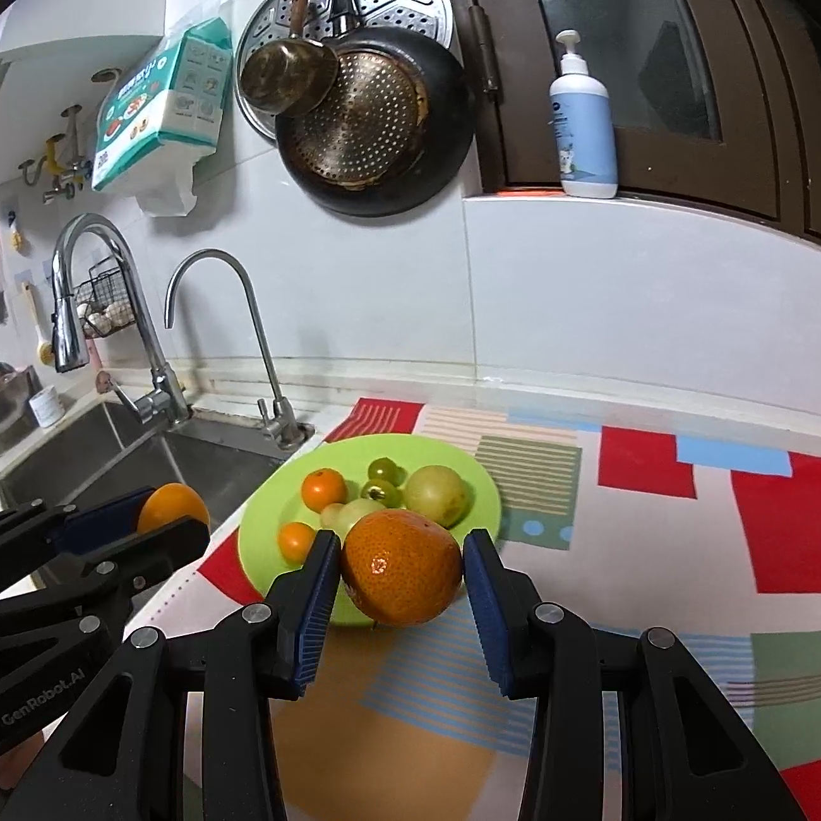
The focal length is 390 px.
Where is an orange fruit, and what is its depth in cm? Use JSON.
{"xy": [401, 563], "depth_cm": 10.5}
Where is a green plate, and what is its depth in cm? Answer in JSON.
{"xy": [275, 506], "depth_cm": 33.4}
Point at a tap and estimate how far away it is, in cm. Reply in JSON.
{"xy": [166, 400], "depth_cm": 55.5}
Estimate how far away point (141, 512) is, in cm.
13.7
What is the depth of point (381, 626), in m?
0.236
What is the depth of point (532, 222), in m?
0.314
